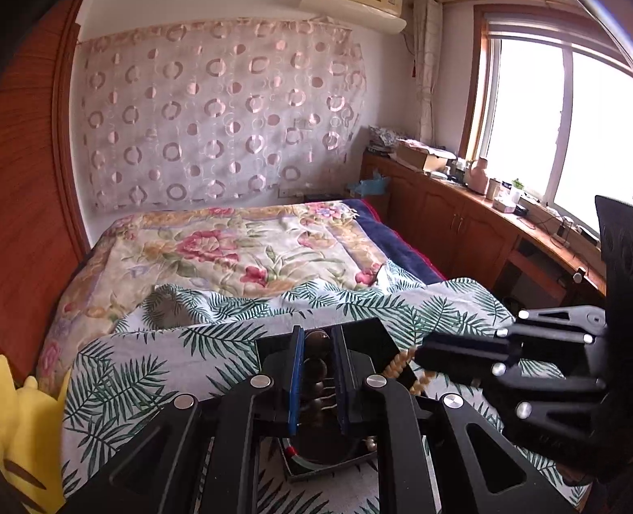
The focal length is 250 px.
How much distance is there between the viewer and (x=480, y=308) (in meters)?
0.36

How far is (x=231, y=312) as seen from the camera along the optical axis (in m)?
0.65

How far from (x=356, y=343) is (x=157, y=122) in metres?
1.96

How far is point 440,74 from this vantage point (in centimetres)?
151.3

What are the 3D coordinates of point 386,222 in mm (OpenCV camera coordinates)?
(559, -283, 1941)

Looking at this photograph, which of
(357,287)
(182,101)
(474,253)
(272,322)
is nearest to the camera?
(272,322)

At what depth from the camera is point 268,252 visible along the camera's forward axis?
0.98 meters

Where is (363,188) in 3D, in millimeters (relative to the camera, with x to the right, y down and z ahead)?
(344, -511, 1785)

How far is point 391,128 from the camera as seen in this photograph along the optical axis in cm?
206.6

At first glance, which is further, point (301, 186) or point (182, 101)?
point (301, 186)

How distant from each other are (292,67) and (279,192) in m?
1.07

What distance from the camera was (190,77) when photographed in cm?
127.6

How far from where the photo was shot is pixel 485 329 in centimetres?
32.0

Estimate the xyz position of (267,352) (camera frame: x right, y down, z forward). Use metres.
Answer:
(-0.045, 0.087, 0.215)

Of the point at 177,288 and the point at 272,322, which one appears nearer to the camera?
the point at 272,322

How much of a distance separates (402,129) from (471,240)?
133.6 centimetres

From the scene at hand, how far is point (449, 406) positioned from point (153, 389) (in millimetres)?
275

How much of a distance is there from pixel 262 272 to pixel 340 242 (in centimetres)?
39.5

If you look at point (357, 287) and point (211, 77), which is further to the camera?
point (211, 77)

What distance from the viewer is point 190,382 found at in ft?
0.71

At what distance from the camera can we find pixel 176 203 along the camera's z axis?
1742 mm

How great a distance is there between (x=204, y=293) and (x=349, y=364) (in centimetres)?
69.2

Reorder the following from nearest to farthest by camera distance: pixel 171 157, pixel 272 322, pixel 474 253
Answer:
pixel 272 322
pixel 474 253
pixel 171 157
